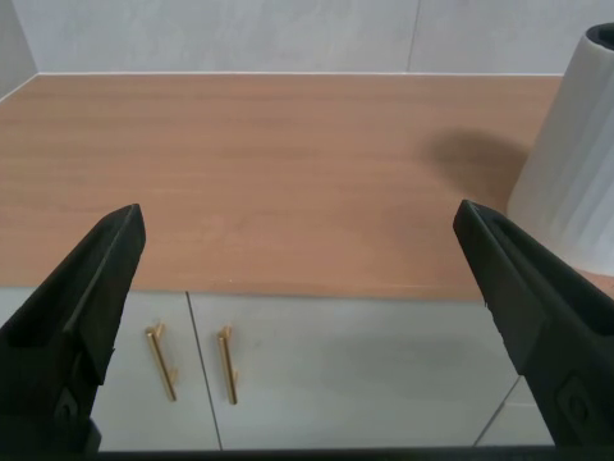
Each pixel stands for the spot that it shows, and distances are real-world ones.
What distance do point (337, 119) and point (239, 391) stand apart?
47.7cm

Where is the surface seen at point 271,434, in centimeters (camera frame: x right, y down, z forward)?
(-6.2, 35.4, 70.7)

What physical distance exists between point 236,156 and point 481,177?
1.160 feet

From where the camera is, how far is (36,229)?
0.467m

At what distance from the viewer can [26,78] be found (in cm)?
83.2

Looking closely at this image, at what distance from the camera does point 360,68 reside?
2.985 ft

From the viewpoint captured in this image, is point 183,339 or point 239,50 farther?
point 239,50

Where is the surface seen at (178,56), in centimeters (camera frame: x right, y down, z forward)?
(-27.7, -37.2, 87.1)

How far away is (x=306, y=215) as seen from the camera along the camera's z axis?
0.513m

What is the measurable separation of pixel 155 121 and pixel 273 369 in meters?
0.465

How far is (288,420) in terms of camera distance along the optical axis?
667 mm

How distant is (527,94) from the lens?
2.791 feet

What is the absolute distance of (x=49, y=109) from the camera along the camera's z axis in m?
0.734

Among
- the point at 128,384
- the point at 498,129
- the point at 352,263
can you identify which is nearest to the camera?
the point at 352,263

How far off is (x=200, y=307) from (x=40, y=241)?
0.204 metres

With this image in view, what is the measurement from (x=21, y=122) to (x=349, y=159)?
22.70 inches

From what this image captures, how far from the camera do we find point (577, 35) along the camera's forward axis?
2.894 feet

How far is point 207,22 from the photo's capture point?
2.718 feet

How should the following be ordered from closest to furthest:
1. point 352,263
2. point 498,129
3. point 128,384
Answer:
1. point 352,263
2. point 128,384
3. point 498,129

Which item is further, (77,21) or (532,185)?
(77,21)

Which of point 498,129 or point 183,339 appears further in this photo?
point 498,129

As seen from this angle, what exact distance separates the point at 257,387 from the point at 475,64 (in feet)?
2.585

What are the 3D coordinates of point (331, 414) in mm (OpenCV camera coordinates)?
(37, 287, 646)
